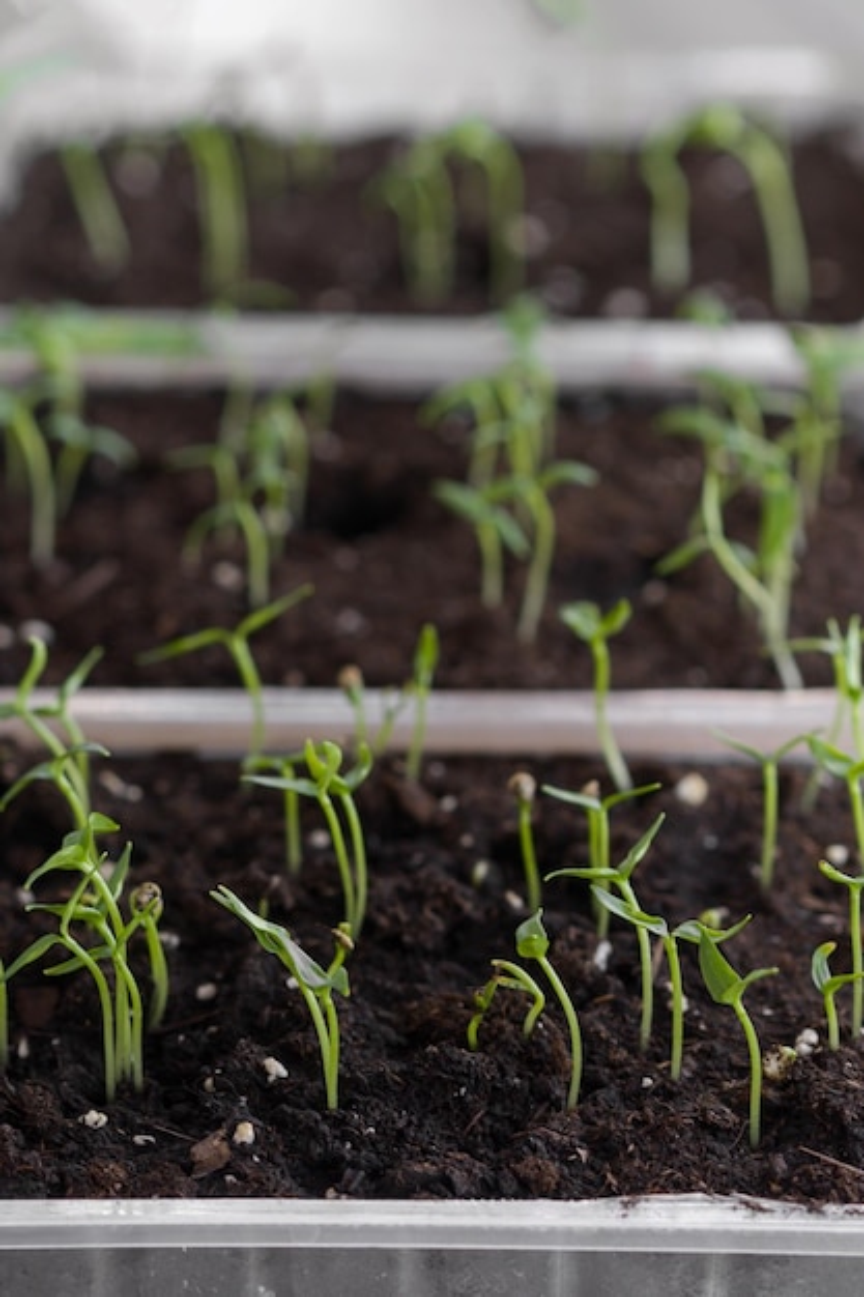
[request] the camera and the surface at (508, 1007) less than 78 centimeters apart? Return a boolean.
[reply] true
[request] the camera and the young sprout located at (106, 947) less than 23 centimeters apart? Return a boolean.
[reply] false
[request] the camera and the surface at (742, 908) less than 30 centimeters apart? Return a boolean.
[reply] false
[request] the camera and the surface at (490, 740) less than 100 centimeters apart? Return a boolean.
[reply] true
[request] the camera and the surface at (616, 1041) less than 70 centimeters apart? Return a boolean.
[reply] true
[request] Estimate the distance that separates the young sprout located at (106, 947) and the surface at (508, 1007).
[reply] Estimated: 7.4 centimeters.
